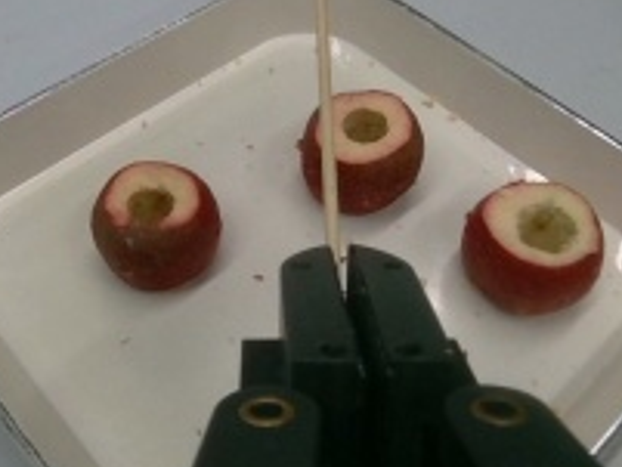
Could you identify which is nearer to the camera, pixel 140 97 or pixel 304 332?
pixel 304 332

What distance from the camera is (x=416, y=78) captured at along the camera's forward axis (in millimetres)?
202

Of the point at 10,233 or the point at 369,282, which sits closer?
the point at 369,282

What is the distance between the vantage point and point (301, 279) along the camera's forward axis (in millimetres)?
94

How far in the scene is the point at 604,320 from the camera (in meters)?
0.162

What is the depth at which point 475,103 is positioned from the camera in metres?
0.193

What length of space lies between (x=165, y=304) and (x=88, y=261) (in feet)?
0.076

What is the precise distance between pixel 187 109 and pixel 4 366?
8.8cm

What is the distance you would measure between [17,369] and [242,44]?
0.383 feet

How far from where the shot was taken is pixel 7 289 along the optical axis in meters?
0.155

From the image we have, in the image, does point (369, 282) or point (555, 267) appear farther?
point (555, 267)

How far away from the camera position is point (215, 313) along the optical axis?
0.506 ft

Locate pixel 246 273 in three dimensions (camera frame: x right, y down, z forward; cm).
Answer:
(-1.6, 1.0, 16.1)

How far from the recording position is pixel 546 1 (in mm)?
239

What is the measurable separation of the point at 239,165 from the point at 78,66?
0.066 meters

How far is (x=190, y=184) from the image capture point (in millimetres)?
153

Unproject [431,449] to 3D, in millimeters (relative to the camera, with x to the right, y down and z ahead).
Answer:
(13, 24, 73)
